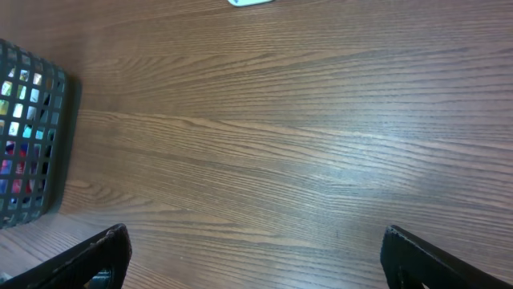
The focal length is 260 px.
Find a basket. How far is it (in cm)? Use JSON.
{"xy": [40, 93], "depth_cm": 52.7}
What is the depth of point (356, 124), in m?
0.363
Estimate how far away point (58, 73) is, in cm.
56.5
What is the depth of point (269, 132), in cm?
41.4
